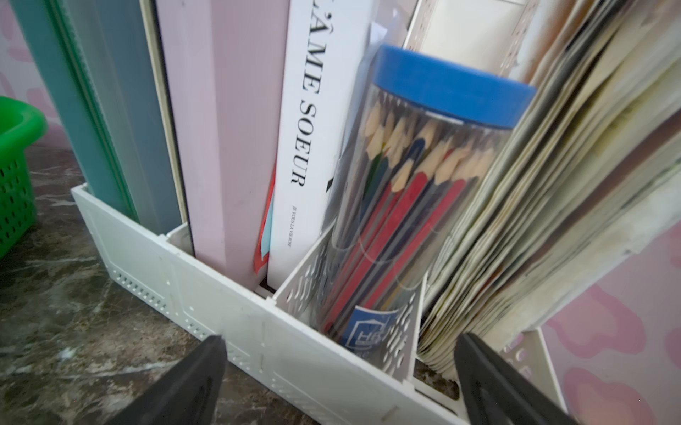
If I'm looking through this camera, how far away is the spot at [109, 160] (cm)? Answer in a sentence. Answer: Along the camera's viewing axis, the spot at [109, 160] is 15.8 cm out.
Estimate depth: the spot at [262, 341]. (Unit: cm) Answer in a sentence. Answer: Relative to the camera, the spot at [262, 341] sits at a depth of 15.0 cm.
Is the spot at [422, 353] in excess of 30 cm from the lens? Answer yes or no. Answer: No.
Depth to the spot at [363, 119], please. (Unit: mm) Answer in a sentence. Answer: Relative to the camera, the spot at [363, 119] sits at a depth of 118 mm.
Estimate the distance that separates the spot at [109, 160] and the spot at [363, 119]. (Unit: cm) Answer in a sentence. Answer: The spot at [109, 160] and the spot at [363, 119] sit about 16.9 cm from each other.
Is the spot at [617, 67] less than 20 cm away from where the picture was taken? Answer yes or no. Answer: Yes.
